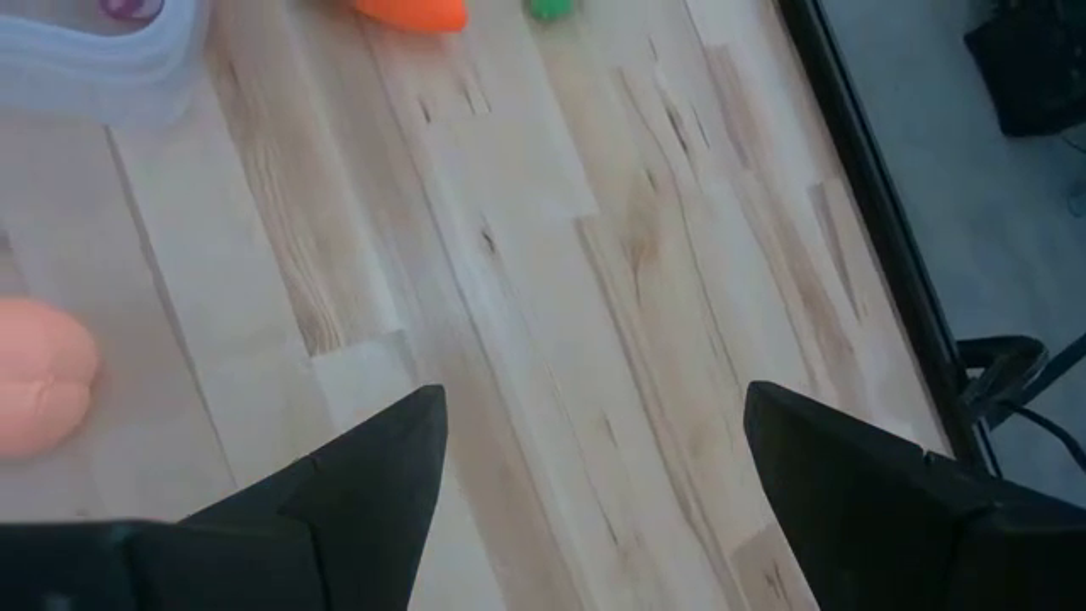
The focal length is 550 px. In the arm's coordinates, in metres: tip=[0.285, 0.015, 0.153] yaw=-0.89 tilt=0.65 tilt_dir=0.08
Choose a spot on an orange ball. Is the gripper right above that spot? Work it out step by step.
Orange ball: at (51, 358)
Where the gripper would land: (425, 401)
Error right in the image ≈ -0.134 m
Error up in the image ≈ 0.014 m
Image right, in the arm's axes = (cos(yaw), sin(yaw)) = (cos(-0.89), sin(-0.89)) = (0.629, -0.777)
Image up, in the arm's axes = (-sin(yaw), cos(yaw)) = (0.777, 0.629)
Move = error right · image right + error up · image up = -0.134 · (0.629, -0.777) + 0.014 · (0.777, 0.629) = (-0.073, 0.113) m
Target = tip + move = (0.285, 0.015) + (-0.073, 0.113) = (0.212, 0.128) m
Distance to move = √((-0.073)² + 0.113²) = 0.135 m
Lined up (within 0.02 m)? 0.135 ≥ 0.02, so no
